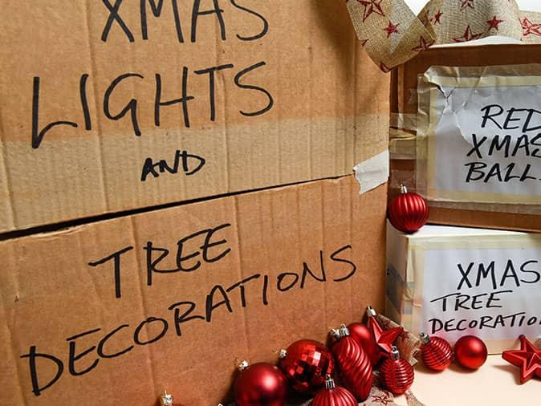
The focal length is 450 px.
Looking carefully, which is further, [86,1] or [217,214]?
[217,214]

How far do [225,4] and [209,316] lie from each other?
14.8 inches

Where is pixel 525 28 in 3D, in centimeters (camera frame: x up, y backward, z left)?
(23, -60, -34)

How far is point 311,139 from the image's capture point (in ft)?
1.96

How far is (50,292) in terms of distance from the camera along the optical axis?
47cm

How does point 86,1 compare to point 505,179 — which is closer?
point 86,1

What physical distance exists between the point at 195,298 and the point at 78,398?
169 mm

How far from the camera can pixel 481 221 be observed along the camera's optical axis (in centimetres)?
69

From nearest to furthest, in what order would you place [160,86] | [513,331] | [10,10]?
[10,10] → [160,86] → [513,331]

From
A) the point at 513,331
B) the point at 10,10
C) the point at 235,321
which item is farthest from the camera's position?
the point at 513,331

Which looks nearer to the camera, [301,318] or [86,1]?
[86,1]

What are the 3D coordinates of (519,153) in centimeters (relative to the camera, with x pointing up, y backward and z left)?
(7, -65, -36)

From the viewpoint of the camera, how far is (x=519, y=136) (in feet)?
2.12

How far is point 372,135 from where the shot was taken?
0.64m

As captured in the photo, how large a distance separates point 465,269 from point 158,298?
17.8 inches

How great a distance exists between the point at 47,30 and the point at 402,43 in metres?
0.40

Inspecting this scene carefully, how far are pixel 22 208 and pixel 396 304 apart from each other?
540mm

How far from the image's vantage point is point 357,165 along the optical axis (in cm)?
64

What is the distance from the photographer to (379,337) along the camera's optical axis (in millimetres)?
672

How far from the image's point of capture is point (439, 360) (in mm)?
676

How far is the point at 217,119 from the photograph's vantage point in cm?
53

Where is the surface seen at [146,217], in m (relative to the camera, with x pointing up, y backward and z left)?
(-0.02, -0.52, 0.14)

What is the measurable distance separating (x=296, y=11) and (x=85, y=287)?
1.33 ft
